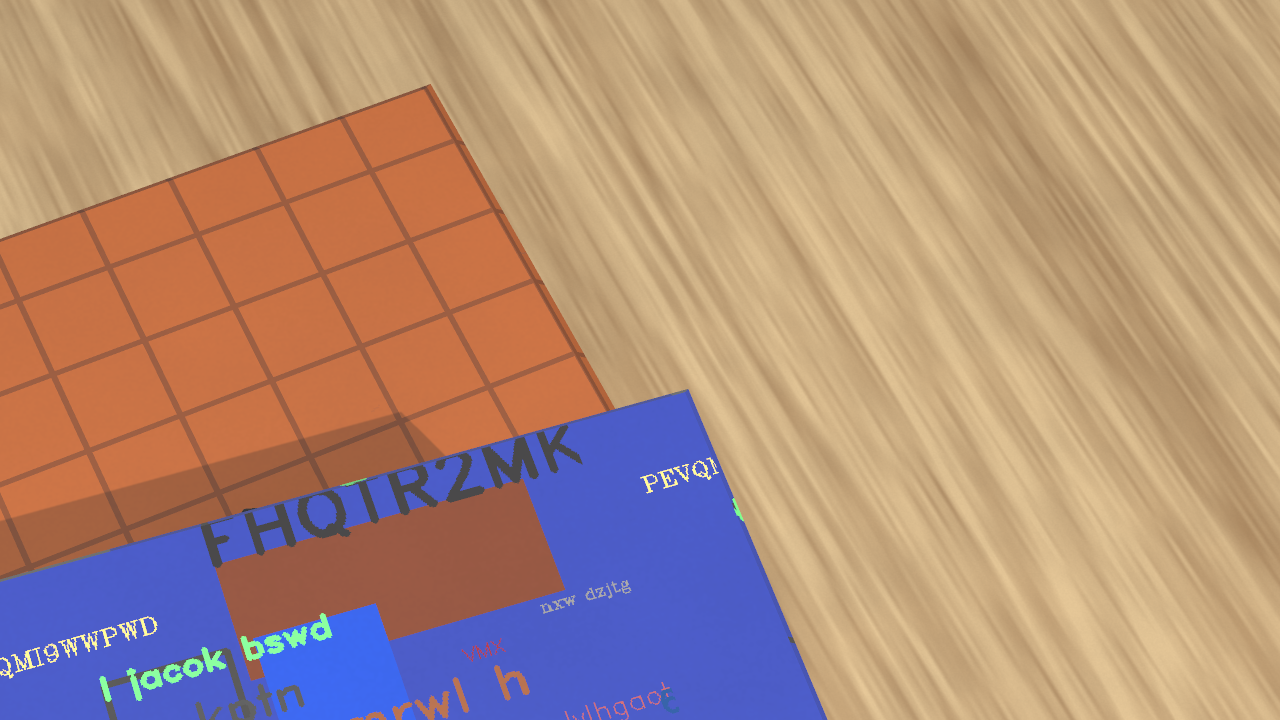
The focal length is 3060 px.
How far off is the surface at (894, 111) from whoever took this picture? Measure in meters. No need to be exact.

Roughly 1.3m from the viewpoint.

depth check: the surface at (1006, 605) vs the surface at (88, 590), which is farther

The farther one is the surface at (1006, 605).

Need depth of the surface at (550, 679) from the camera. Measure in meters. No need to be exact.

Estimated at 0.4m.

From this vantage point, how far off is the surface at (938, 681)? Measure in meters. No need to be exact.

Maybe 1.2m.

please estimate depth for the surface at (302, 124)
Measure in meters. No need to be exact.

The camera is 1.3m from the surface at (302, 124).

